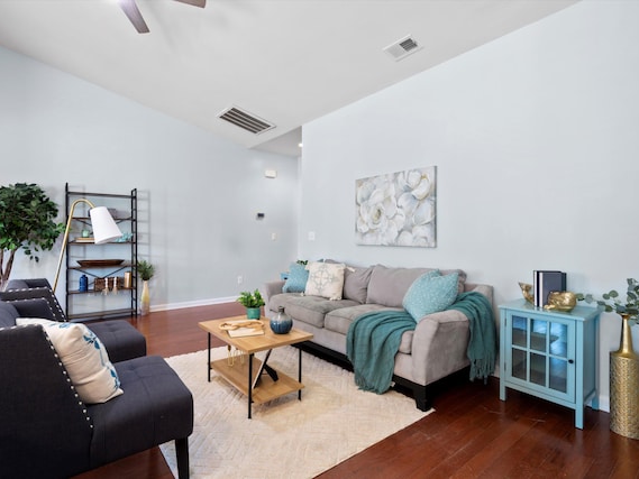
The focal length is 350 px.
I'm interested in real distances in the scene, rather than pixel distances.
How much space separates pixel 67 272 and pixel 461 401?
15.6 feet

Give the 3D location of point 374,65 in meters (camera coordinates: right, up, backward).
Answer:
(0.54, 1.72, -3.45)

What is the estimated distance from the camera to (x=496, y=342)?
2864 millimetres

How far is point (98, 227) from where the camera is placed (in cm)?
243

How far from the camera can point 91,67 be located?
423 cm

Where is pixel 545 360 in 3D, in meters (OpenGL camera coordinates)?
(1.47, -0.79, -2.33)

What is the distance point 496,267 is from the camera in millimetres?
2954

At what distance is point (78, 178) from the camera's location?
4549 mm

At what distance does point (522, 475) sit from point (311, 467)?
1037mm

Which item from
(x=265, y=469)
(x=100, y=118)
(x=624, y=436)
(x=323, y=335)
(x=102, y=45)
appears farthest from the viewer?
(x=100, y=118)

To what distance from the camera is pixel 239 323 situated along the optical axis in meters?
2.61

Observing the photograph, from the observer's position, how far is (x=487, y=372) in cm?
270

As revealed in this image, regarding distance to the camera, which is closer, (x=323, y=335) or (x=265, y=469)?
(x=265, y=469)

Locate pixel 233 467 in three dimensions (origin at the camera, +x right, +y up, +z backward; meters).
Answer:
(-0.44, -1.15, -1.73)

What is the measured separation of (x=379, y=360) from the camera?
2589 millimetres

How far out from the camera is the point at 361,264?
13.6 feet

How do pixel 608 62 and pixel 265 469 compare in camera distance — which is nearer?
pixel 265 469

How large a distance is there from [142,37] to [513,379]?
4519mm

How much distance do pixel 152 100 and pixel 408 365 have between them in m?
4.79

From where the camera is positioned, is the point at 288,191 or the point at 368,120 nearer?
the point at 368,120

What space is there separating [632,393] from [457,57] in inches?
112

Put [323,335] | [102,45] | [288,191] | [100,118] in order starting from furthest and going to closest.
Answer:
[288,191], [100,118], [102,45], [323,335]

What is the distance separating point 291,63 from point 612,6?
2538mm
